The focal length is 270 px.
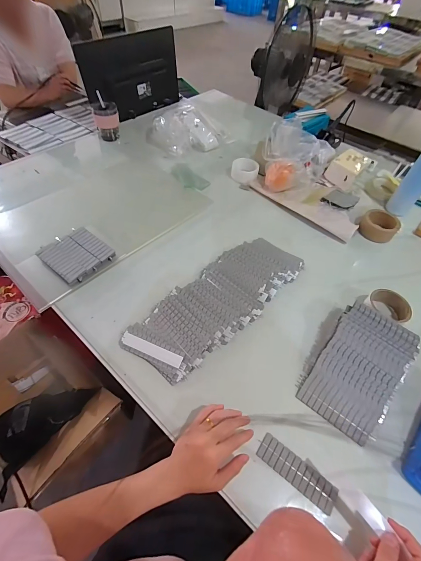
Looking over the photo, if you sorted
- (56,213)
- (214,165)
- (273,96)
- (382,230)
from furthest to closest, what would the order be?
(273,96)
(214,165)
(56,213)
(382,230)

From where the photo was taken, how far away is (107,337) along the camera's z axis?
546mm

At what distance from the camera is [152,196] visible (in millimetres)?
813

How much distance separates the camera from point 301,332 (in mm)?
585

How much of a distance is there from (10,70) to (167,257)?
1478 millimetres

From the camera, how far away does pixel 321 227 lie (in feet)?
2.540

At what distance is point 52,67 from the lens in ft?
4.953

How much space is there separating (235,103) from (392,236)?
44.06 inches

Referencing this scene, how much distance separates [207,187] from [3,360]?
0.797m

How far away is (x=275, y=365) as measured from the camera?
1.930 feet

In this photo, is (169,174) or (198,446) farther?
(169,174)

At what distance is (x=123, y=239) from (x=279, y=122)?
57.1 centimetres

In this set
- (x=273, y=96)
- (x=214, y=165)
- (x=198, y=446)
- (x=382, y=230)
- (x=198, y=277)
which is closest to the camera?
(x=198, y=446)

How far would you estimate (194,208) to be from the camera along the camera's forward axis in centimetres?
79.7

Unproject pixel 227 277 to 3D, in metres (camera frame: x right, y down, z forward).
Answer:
(0.038, -0.007, 0.621)

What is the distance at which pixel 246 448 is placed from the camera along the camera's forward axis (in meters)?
0.441

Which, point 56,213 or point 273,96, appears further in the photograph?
point 273,96

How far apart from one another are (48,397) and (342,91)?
7.368 feet

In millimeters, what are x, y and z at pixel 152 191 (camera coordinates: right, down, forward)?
(-177, -275, 833)

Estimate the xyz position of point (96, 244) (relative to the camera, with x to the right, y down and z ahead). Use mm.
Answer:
(-272, -87, 646)

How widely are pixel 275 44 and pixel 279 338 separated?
5.637ft

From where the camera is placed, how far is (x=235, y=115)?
55.50 inches

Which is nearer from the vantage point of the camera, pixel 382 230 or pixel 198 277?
pixel 198 277
